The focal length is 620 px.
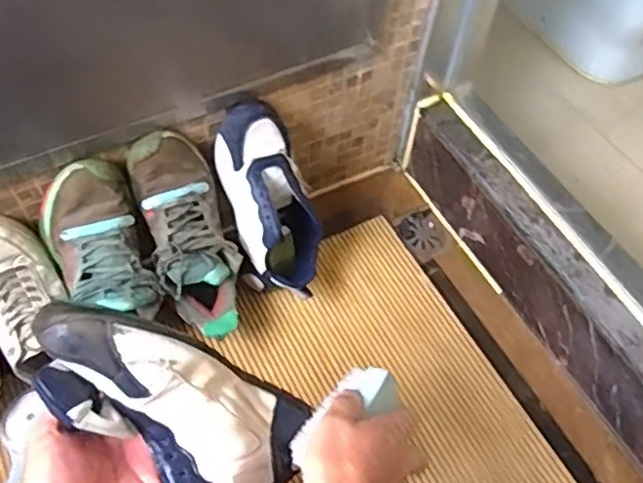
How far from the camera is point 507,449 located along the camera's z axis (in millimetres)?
846

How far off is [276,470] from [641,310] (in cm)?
54.9

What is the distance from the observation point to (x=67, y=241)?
0.775 metres

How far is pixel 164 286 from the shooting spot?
80.8 centimetres

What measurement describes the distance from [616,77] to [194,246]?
998 millimetres

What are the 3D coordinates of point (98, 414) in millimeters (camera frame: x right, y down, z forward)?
(-163, 127, 460)

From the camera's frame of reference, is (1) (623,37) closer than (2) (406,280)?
No

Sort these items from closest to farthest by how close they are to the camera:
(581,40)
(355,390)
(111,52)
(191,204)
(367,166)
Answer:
(355,390)
(111,52)
(191,204)
(367,166)
(581,40)

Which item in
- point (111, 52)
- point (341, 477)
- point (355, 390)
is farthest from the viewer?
point (111, 52)

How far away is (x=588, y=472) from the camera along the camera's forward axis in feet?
2.729

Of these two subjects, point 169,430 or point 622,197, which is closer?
point 169,430

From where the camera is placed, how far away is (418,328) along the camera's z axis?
0.947 m

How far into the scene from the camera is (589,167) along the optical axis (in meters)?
1.198

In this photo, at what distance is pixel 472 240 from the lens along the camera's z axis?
1.025 metres

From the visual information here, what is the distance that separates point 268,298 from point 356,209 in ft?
0.845

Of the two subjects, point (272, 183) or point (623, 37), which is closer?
point (272, 183)

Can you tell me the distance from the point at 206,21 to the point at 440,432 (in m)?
0.615

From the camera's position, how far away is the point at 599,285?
0.832 meters

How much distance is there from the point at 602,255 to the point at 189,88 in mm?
595

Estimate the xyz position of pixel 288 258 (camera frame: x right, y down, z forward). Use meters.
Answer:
(-0.050, 0.026, 0.962)

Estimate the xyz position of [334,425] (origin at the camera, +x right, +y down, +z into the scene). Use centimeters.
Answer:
(1.0, 14.2, 48.4)

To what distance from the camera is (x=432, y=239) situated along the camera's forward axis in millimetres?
1053

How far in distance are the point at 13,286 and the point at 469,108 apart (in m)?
0.719
